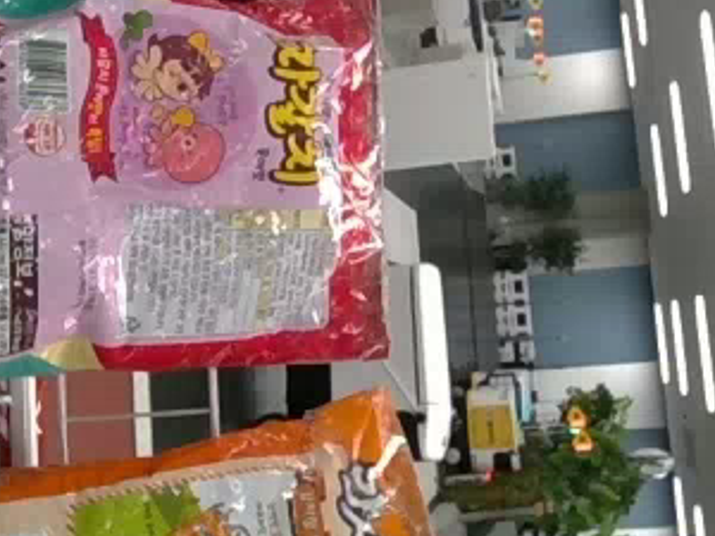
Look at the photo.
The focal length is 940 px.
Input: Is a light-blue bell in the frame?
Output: No
